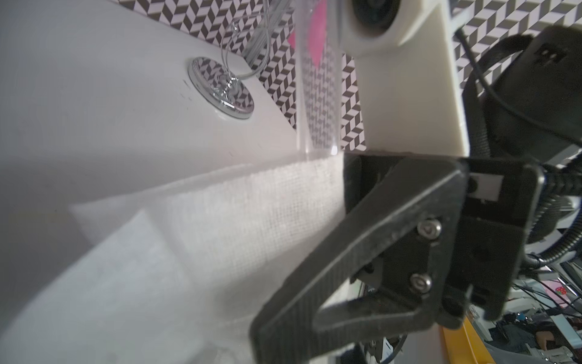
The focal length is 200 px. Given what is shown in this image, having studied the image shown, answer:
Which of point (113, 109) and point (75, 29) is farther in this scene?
point (75, 29)

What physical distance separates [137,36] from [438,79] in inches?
20.27

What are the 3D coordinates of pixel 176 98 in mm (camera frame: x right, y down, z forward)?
(-201, -137, 388)

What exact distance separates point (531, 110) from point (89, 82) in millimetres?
443

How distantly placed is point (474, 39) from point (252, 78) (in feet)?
1.949

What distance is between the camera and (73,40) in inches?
12.40

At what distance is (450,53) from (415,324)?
9.9 cm

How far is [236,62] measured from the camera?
65.7 centimetres

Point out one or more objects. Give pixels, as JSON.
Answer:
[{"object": "wipe", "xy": [220, 220]}]

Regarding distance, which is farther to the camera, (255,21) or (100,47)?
(255,21)

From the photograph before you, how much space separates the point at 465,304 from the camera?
0.078 m

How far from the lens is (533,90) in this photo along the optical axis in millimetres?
105

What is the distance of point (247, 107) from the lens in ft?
1.648

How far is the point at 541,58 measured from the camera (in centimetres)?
10.4

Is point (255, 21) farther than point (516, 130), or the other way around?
point (255, 21)

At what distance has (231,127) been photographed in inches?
17.96

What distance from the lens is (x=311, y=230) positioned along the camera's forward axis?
7.0 cm

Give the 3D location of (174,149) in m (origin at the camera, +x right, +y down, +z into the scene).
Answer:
(-0.173, -0.044, 0.324)
